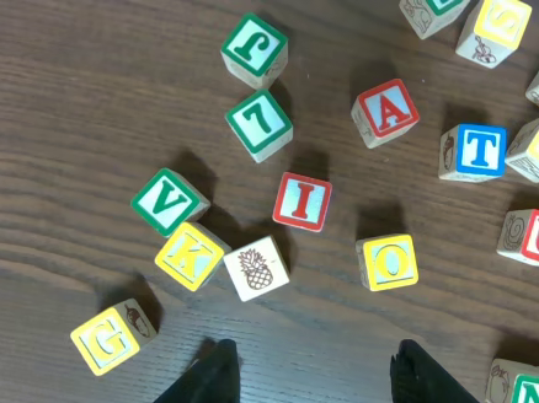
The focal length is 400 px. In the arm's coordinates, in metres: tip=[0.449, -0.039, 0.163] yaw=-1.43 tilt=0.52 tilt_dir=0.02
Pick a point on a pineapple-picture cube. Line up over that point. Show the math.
Pineapple-picture cube: at (254, 263)
Spot straight below the gripper: (293, 287)
Offset right in the picture ~ -0.023 m
Offset up in the picture ~ 0.016 m
Picture right, in the arm's axes = (cos(yaw), sin(yaw)) = (cos(-1.43), sin(-1.43)) = (0.140, -0.990)
Picture up, in the arm's axes = (-sin(yaw), cos(yaw)) = (0.990, 0.140)
Move = offset right * picture right + offset up * picture up = -0.023 * (0.140, -0.990) + 0.016 * (0.990, 0.140) = (0.013, 0.025) m
New position = tip + move = (0.449, -0.039) + (0.013, 0.025) = (0.462, -0.014) m
Length of the move = sqrt(0.013**2 + 0.025**2) = 0.028 m
Lined up before the move (within 0.02 m)? 0.028 >= 0.02, so no
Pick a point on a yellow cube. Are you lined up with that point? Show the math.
Yellow cube: at (193, 251)
Spot straight below the gripper: (293, 287)
Offset right in the picture ~ -0.058 m
Offset up in the picture ~ 0.023 m
Picture right, in the arm's axes = (cos(yaw), sin(yaw)) = (cos(-1.43), sin(-1.43)) = (0.140, -0.990)
Picture up, in the arm's axes = (-sin(yaw), cos(yaw)) = (0.990, 0.140)
Move = offset right * picture right + offset up * picture up = -0.058 * (0.140, -0.990) + 0.023 * (0.990, 0.140) = (0.015, 0.061) m
New position = tip + move = (0.449, -0.039) + (0.015, 0.061) = (0.464, 0.022) m
Length of the move = sqrt(0.015**2 + 0.061**2) = 0.063 m
Lined up (within 0.02 m)? 0.063 >= 0.02, so no
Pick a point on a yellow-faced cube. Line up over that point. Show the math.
Yellow-faced cube: at (117, 332)
Spot straight below the gripper: (293, 287)
Offset right in the picture ~ -0.101 m
Offset up in the picture ~ -0.023 m
Picture right, in the arm's axes = (cos(yaw), sin(yaw)) = (cos(-1.43), sin(-1.43)) = (0.140, -0.990)
Picture up, in the arm's axes = (-sin(yaw), cos(yaw)) = (0.990, 0.140)
Move = offset right * picture right + offset up * picture up = -0.101 * (0.140, -0.990) + (-0.023) * (0.990, 0.140) = (-0.037, 0.097) m
New position = tip + move = (0.449, -0.039) + (-0.037, 0.097) = (0.412, 0.058) m
Length of the move = sqrt((-0.037)**2 + 0.097**2) = 0.104 m
Lined up before the move (within 0.02 m)? 0.104 >= 0.02, so no
